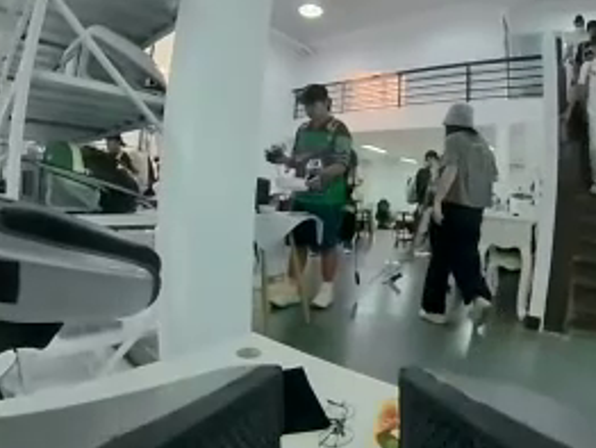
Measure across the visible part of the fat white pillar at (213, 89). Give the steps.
True span ≈ 31.4 cm
Edge pixels: (169, 85), (264, 94)
Span in pixels = √((264 − 169)² + (94 − 85)²) = 95 px
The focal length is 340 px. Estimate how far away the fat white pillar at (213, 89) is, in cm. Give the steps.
Distance = focal length × true span ÷ span in pixels = 340 × 31.4 ÷ 95 = 112.4 cm
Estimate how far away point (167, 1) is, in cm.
115.8
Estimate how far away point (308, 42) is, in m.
8.191
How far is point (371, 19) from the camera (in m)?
7.341
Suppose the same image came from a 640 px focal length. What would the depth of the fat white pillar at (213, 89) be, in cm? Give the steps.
Distance = focal length × true span ÷ span in pixels = 640 × 31.4 ÷ 95 = 211.5 cm
